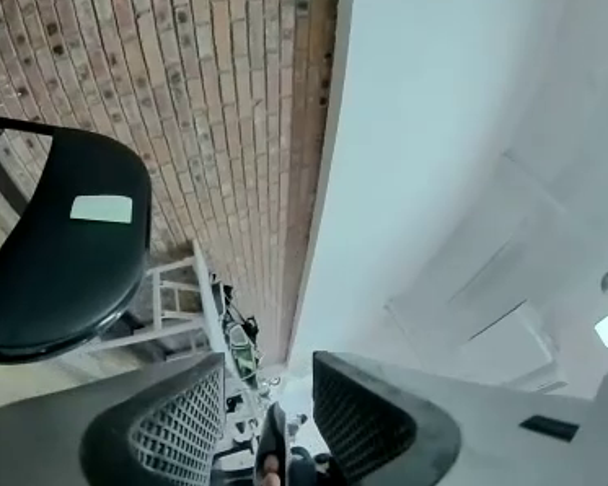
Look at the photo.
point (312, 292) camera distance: 193.2 centimeters
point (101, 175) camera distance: 27.7 centimeters
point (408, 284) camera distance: 293.4 centimeters
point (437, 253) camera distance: 256.7 centimeters
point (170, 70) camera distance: 61.6 centimeters
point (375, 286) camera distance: 244.1 centimeters
